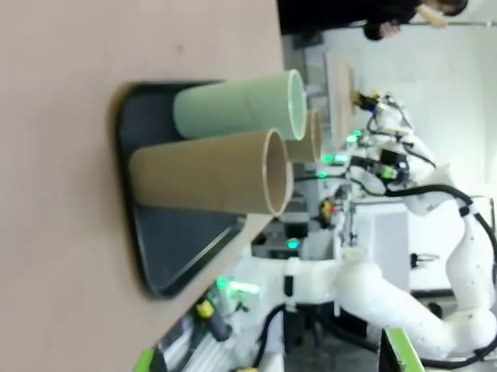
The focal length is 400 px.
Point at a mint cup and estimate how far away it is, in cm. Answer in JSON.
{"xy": [234, 109], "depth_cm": 47.2}
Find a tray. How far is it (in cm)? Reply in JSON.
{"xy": [180, 258], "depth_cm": 52.5}
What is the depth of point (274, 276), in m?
0.990
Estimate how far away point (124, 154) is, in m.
0.406
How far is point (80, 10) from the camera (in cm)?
34.1
